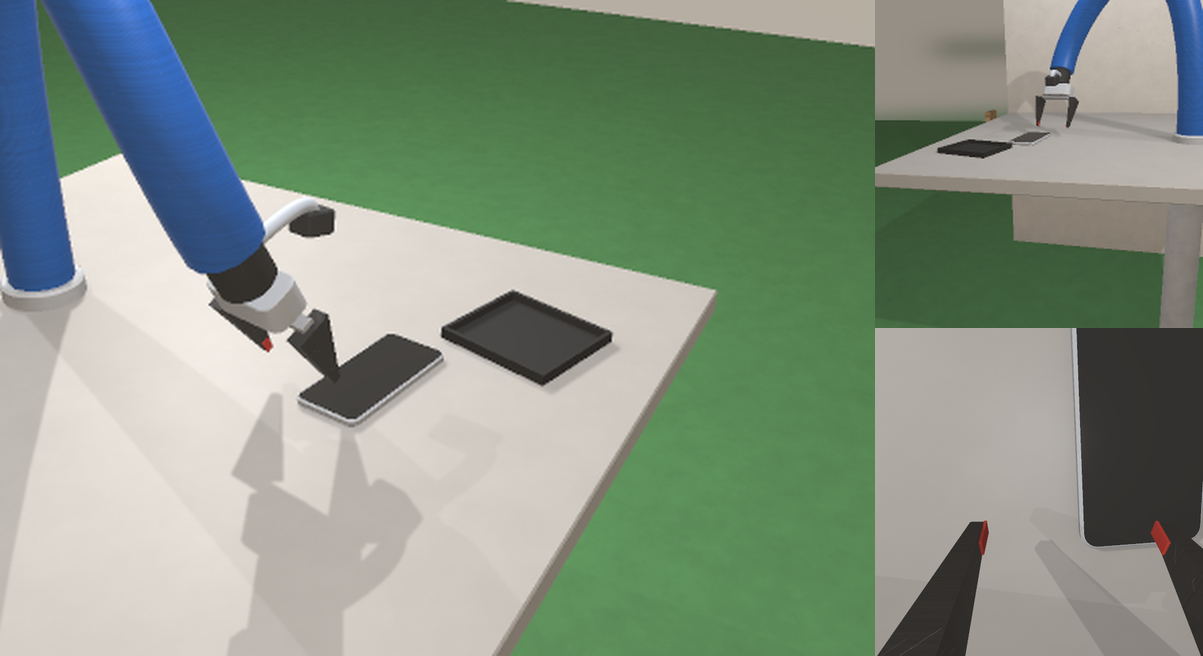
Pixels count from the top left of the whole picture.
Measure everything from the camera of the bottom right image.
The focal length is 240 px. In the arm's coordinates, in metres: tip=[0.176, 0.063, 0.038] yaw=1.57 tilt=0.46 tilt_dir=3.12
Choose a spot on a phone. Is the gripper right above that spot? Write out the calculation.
Phone: pixel (1137, 432)
Where the gripper would land: (1063, 510)
Offset right in the image ≈ 0.039 m
Offset up in the image ≈ 0.047 m
Image right, in the arm's axes = (cos(yaw), sin(yaw)) = (cos(1.57), sin(1.57)) = (0.001, 1.000)
Image up, in the arm's axes = (-sin(yaw), cos(yaw)) = (-1.000, 0.001)
Move = offset right × image right + offset up × image up = 0.039 × (0.001, 1.000) + 0.047 × (-1.000, 0.001) = (-0.047, 0.039) m
Goal = tip + move = (0.176, 0.063) + (-0.047, 0.039) = (0.129, 0.102) m
Length of the move = √((-0.047)² + 0.039²) = 0.061 m
Lined up (within 0.02 m)? 0.061 ≥ 0.02, so no
